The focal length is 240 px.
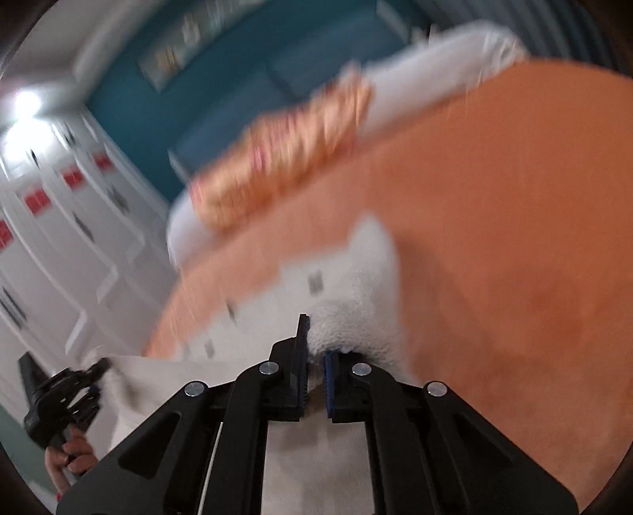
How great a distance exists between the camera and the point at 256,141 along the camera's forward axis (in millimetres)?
749

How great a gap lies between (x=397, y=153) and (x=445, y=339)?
16.51 inches

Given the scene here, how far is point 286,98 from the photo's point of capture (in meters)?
1.33

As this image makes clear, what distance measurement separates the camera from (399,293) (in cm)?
22.6

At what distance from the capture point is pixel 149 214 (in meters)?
1.63

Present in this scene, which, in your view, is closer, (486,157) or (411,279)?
(411,279)

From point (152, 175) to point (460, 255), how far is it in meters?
2.25

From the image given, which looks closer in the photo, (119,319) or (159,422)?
(159,422)

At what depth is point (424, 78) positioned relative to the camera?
51.0 cm

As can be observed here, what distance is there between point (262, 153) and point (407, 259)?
0.63m

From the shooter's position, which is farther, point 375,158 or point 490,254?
point 375,158

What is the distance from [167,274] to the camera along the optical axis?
1.55 metres

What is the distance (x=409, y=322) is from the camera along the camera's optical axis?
19.6 cm

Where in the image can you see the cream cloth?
(178, 380)

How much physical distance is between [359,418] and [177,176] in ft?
6.90

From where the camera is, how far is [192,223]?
2.830 ft

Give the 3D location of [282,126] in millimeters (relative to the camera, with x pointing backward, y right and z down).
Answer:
(-706, -110, -428)

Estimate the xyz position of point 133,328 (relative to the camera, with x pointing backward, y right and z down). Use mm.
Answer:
(-1086, -1064, 402)
